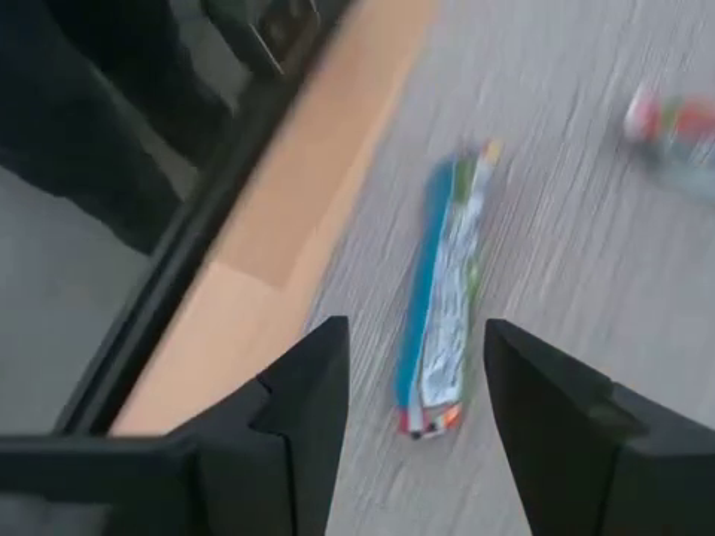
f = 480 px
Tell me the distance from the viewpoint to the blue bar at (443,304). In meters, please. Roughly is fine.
Approx. 0.21 m.

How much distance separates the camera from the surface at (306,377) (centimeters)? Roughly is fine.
Approx. 8 cm.

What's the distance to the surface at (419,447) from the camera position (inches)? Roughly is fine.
Approx. 9 in.

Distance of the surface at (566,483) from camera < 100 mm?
Yep.

